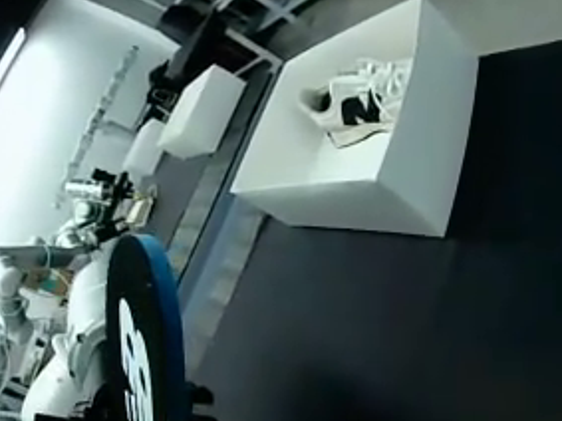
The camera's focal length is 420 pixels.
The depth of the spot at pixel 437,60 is 50.7 cm.
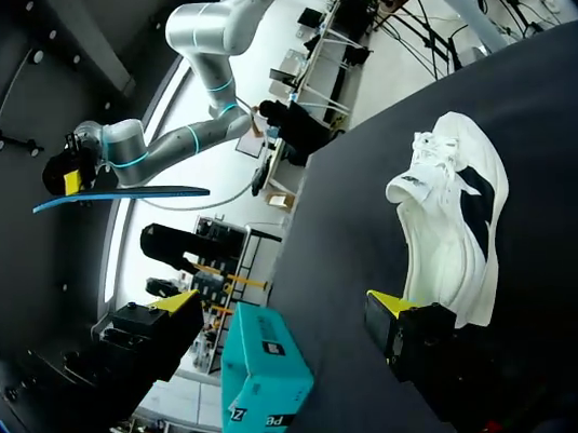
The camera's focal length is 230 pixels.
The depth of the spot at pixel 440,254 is 20.9 cm.
